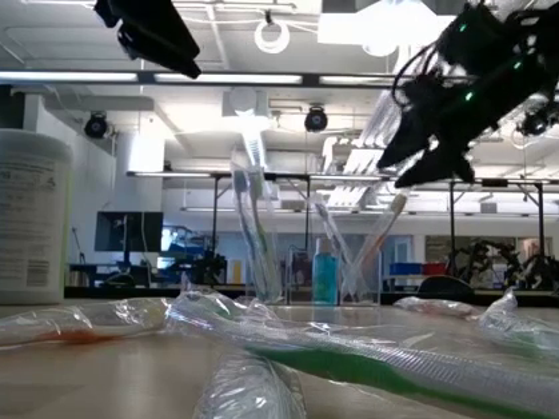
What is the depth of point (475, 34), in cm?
52.7
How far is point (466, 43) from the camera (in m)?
0.53
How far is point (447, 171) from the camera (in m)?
0.57
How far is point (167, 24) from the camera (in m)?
0.38
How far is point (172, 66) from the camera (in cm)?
44.3
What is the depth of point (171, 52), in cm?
44.0
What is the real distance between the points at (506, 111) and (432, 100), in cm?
11.4
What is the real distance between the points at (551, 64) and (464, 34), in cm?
10.5
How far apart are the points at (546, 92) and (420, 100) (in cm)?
15.4
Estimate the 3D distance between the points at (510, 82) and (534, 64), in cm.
3.0
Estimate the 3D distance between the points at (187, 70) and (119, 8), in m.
0.09
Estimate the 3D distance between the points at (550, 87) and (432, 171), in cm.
15.8
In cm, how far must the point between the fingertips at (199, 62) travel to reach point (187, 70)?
2.8
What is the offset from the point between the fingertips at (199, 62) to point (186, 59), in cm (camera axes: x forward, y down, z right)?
2.2, -1.2, -1.8
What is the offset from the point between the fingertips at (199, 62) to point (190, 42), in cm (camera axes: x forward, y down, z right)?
-3.1, -0.5, -0.2
